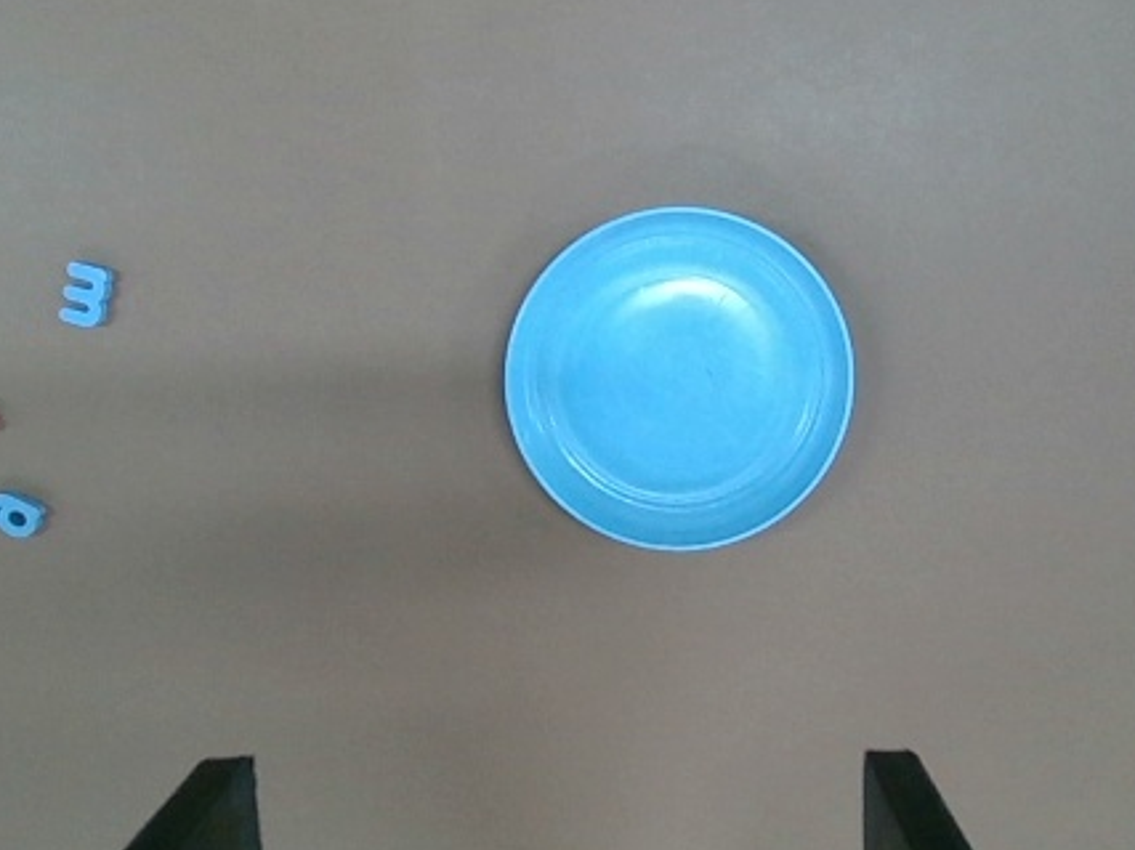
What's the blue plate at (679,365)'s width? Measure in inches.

7.8 in

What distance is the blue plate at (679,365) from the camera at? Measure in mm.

604 mm

